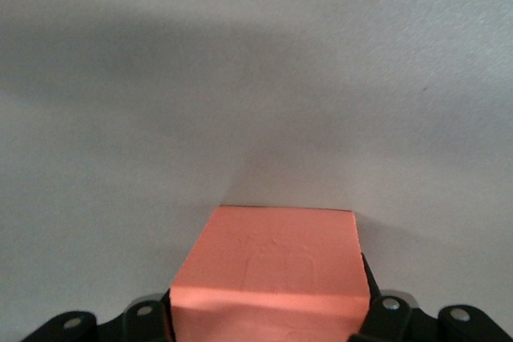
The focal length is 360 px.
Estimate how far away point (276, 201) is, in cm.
16.4
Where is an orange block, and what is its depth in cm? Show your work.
Location: (269, 285)
Opposite edges: (173, 282), (367, 282)
Span in the image = 367 − 173 = 194 px
True span ≈ 6.4 cm
Distance = focal length × true span / span in the image = 360 × 6.4 / 194 = 11.9 cm
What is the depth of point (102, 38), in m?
0.149
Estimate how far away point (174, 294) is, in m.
0.114
